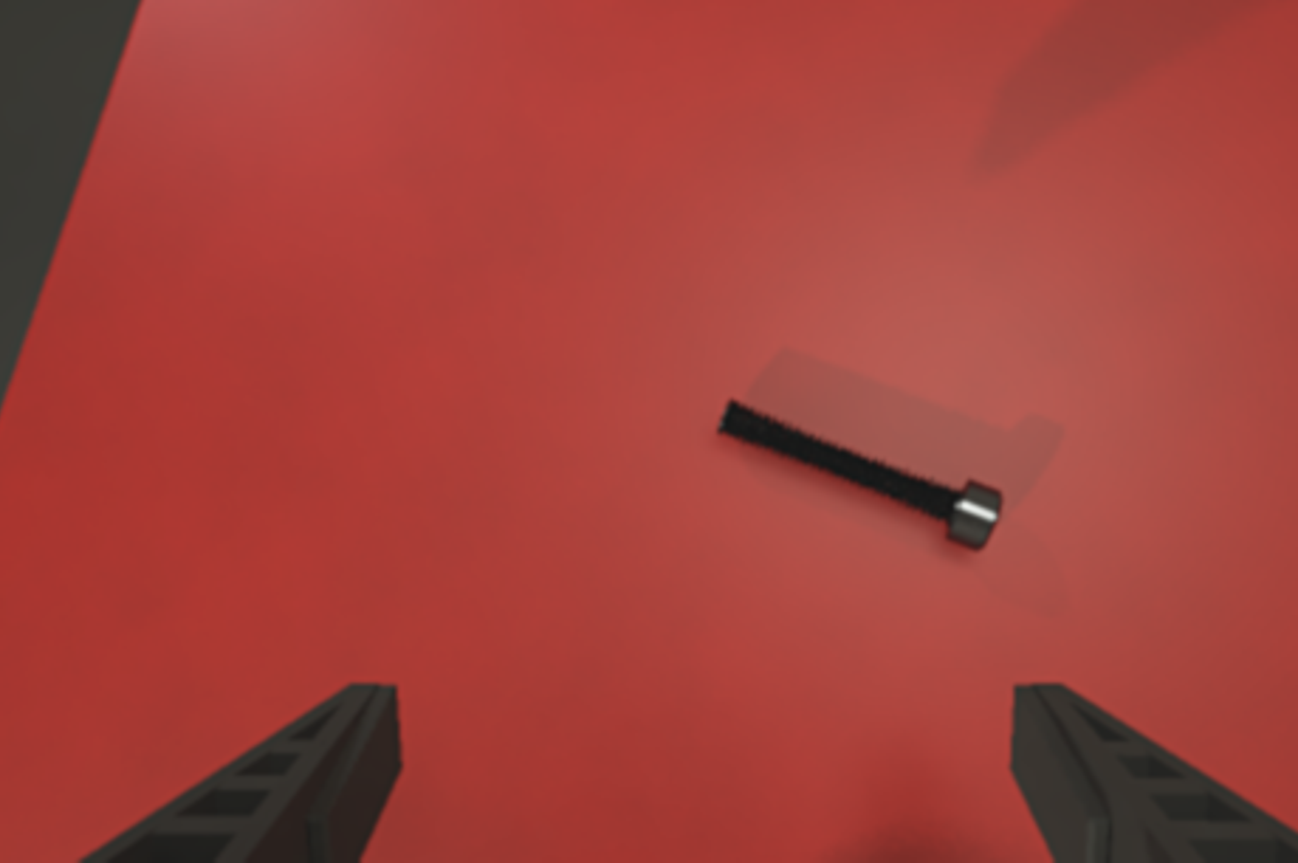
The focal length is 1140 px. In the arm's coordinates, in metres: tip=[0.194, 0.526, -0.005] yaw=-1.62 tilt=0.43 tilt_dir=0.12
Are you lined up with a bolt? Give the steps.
Bolt: pixel (932, 497)
Going straight down, the gripper lands at: (731, 686)
Offset right in the image ≈ 0.038 m
Offset up in the image ≈ 0.035 m
Image right, in the arm's axes = (cos(yaw), sin(yaw)) = (cos(-1.62), sin(-1.62)) = (-0.049, -0.999)
Image up, in the arm's axes = (-sin(yaw), cos(yaw)) = (0.999, -0.049)
Move = offset right × image right + offset up × image up = 0.038 × (-0.049, -0.999) + 0.035 × (0.999, -0.049) = (0.033, -0.040) m
Target = tip + move = (0.194, 0.526) + (0.033, -0.040) = (0.227, 0.486) m
Length of the move = √(0.033² + (-0.040)²) = 0.052 m
Lined up (within 0.02 m)? 0.052 ≥ 0.02, so no
